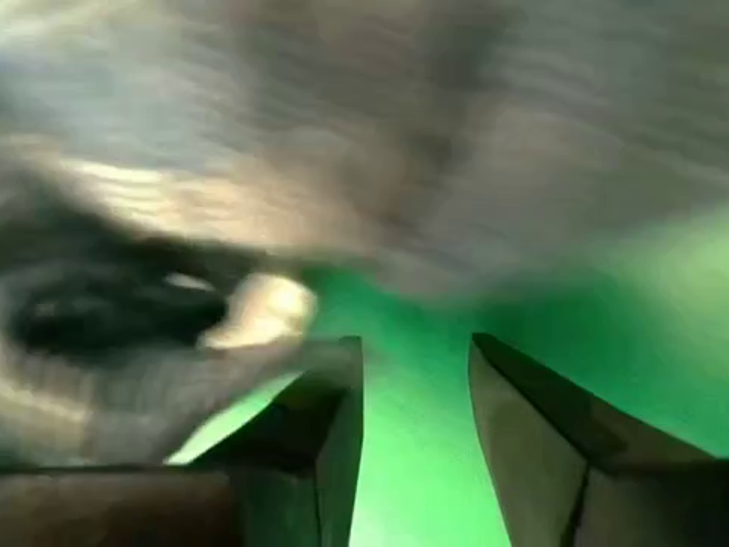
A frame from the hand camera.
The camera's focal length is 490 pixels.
The surface at (661, 289) and the surface at (319, 438): distance? Use centimetres. Tell me briefly.
roughly 8.4 cm
I want to know how far the surface at (40, 523) is from the surface at (558, 313). Use centimetres. Tell me briefly.
Estimated: 10.2 cm.
Is the surface at (166, 300) less than 20 cm out from the lens? (Y/N)
Y
What distance is the surface at (661, 289) from the camera at? Use centimetres. Tell me briefly.
Roughly 10.4 cm.
Let me know the depth of the surface at (40, 523). Use centimetres. Tell me briefly.
Estimated at 3.5 cm.
